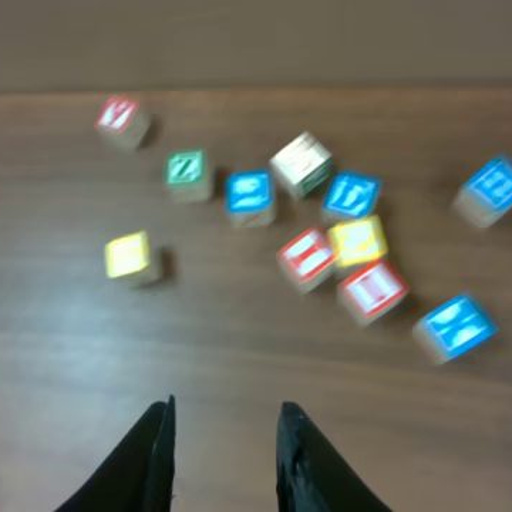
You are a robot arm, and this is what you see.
Which way does the cream picture cube at <131, 258> travel if it's shoved outward, away from the photo's middle, right or left?
Left.
From the camera's perspective, if the gripper moves sideways to knock the blue-faced cube at <455, 327> aside, is the gripper side farthest from the blue-faced cube at <455, 327> its right or left?
Left.
Compared with the blue-faced cube at <455, 327>, which side edge of the frame is the airplane cube at <302, 162> closer to, left or right?
Left.
To drag a selection box from the center of the airplane cube at <302, 162> to the center of the cream picture cube at <131, 258> in top-origin pixel coordinates, would the y displacement be positive or negative?
Positive.
